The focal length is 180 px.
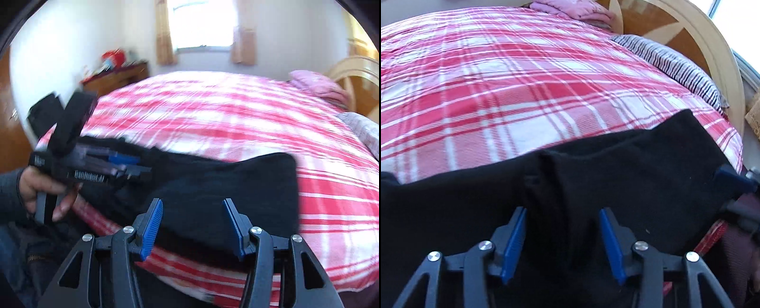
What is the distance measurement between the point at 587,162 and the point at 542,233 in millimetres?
66

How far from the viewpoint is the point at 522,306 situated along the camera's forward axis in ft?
0.26

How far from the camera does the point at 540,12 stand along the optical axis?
0.88m

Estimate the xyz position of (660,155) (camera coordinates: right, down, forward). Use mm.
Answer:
(94, 0, 171)

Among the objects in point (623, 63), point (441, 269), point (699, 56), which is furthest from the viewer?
point (699, 56)

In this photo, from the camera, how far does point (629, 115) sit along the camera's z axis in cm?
23.3

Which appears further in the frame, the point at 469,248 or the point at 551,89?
the point at 551,89

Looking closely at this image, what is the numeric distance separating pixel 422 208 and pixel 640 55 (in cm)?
89.1

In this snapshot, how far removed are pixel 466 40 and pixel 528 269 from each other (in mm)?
460

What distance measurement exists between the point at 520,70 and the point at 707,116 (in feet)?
1.43

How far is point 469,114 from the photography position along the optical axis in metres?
0.16

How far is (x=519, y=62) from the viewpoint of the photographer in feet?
0.91

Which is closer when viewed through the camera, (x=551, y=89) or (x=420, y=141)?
(x=420, y=141)

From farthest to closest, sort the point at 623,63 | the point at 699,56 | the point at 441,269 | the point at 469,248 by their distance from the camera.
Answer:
1. the point at 699,56
2. the point at 623,63
3. the point at 469,248
4. the point at 441,269

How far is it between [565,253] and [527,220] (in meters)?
0.03

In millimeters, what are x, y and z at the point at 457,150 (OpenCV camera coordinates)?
(-99, -4, 137)

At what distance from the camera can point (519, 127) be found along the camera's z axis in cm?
17.4

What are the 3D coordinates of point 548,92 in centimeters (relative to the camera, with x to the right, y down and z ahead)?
(-2.7, -7.9, 22.2)

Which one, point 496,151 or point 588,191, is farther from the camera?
point 496,151

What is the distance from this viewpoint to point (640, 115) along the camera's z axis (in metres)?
0.24

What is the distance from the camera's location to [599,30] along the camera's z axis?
33.76 inches

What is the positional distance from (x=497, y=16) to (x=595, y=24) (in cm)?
68.3

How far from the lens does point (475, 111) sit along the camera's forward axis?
0.543 ft
